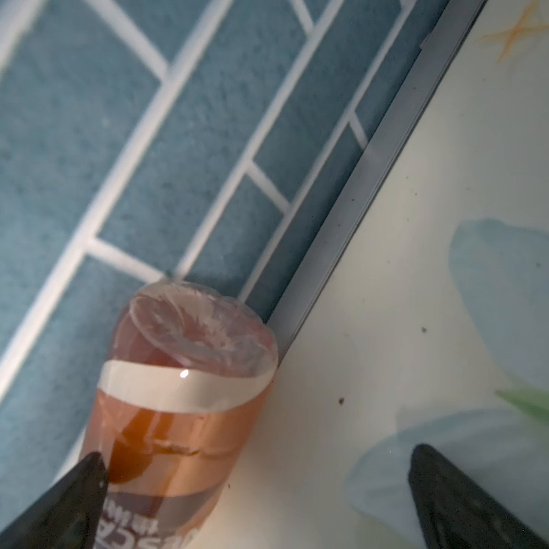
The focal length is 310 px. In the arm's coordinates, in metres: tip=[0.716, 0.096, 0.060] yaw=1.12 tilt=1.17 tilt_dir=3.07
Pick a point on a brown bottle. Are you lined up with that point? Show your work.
Brown bottle: at (173, 368)
Where the gripper would land if lowered vertically: (315, 470)
Gap right in the picture: about -0.004 m
Gap up in the picture: about 0.022 m
Picture right, in the arm's axes = (cos(yaw), sin(yaw)) = (cos(1.12), sin(1.12)) = (0.436, 0.900)
Picture up, in the arm's axes = (-sin(yaw), cos(yaw)) = (-0.900, 0.436)
Move = gap right * picture right + gap up * picture up = -0.004 * (0.436, 0.900) + 0.022 * (-0.900, 0.436) = (-0.022, 0.006) m
Target = tip + move = (0.716, 0.096) + (-0.022, 0.006) = (0.694, 0.102) m
Length of the move = sqrt((-0.022)^2 + 0.006^2) = 0.023 m
Lined up (within 0.02 m)? 0.023 >= 0.02, so no
